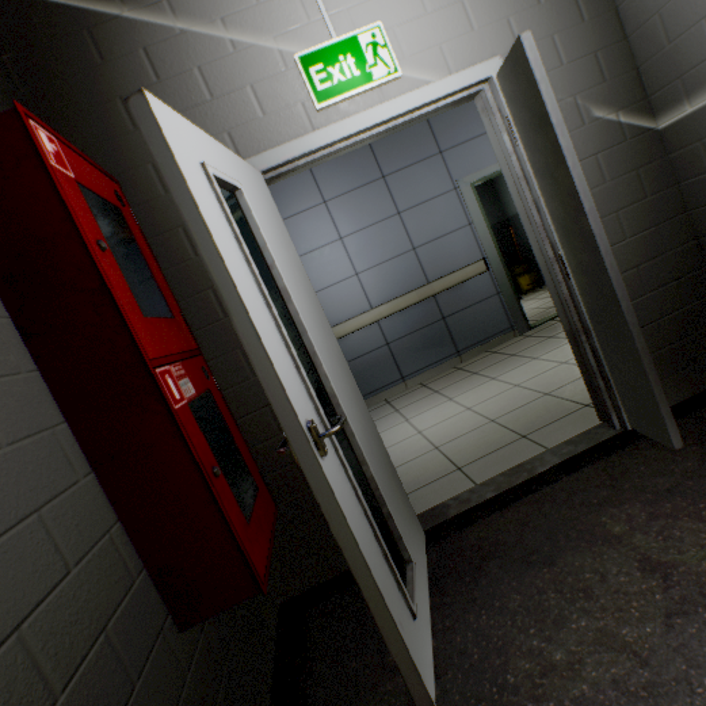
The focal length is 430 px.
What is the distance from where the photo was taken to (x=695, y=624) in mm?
1318

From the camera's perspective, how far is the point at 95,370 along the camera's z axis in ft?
4.20

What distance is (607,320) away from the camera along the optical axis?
2212 mm

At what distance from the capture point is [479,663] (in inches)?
59.2

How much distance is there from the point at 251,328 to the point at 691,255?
2.60 metres

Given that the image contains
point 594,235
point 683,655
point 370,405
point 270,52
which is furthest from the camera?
point 370,405

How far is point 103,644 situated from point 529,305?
7.68m

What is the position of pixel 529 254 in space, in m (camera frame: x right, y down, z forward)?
(3.77, -2.12, 9.27)

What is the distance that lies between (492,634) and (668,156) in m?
2.62

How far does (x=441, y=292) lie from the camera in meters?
5.60

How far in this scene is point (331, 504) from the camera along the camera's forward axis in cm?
134

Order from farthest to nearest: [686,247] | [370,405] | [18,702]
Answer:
[370,405] → [686,247] → [18,702]

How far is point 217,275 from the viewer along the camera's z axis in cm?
126

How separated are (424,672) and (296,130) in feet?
7.79

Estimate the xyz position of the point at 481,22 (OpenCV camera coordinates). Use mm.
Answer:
(675, -1732, 2266)

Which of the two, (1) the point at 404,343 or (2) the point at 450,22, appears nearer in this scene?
(2) the point at 450,22

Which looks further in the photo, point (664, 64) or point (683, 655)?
point (664, 64)

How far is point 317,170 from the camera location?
17.7 feet

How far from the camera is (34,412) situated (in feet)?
3.82

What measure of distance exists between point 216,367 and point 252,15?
5.75 ft

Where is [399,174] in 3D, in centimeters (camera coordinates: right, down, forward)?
(59, -227, 550)

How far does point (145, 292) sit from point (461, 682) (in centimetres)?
174
